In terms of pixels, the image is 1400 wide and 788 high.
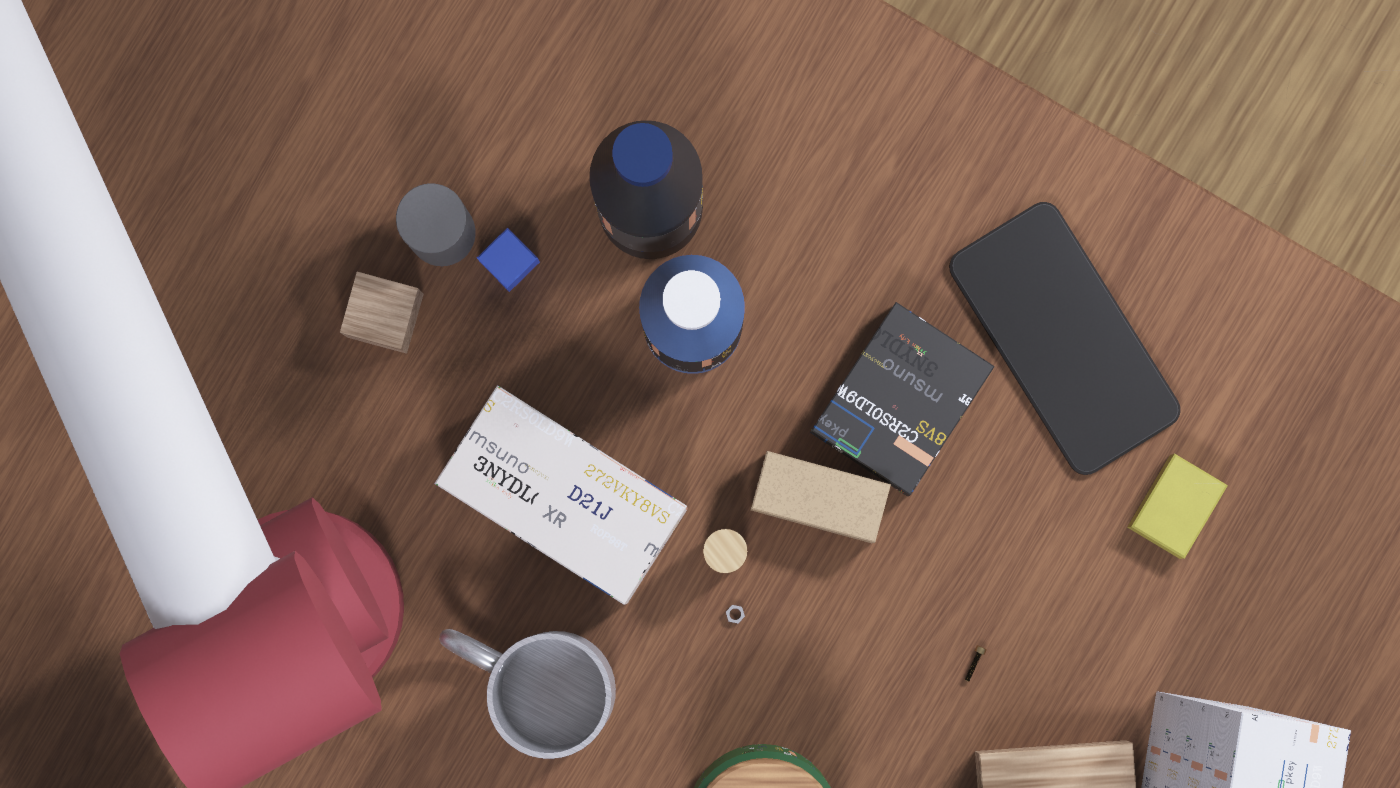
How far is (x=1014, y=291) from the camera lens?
1803mm

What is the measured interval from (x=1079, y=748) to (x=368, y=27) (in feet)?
1.892

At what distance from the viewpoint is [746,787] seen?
169.5 centimetres

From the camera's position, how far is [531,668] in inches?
70.68

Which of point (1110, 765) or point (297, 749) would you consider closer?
point (297, 749)

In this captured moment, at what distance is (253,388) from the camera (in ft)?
5.935

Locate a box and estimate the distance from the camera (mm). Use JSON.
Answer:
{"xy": [820, 497], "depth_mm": 1767}

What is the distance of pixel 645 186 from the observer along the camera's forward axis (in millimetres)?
1600

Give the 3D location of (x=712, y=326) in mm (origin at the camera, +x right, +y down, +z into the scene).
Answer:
(7, -36, 1672)

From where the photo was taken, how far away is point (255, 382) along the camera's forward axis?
180.9cm

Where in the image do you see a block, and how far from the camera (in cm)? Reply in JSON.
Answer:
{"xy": [508, 259], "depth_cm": 178.8}

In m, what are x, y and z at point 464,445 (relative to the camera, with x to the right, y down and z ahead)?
(-0.129, 0.028, 1.730)

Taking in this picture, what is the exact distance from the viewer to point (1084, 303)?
5.914ft

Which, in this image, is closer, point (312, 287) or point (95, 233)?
point (95, 233)

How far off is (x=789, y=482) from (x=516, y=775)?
229mm

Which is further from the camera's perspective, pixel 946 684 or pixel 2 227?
pixel 946 684

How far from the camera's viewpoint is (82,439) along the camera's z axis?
147.6cm

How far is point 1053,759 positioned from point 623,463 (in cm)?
29.4

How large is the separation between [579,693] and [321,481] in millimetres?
191
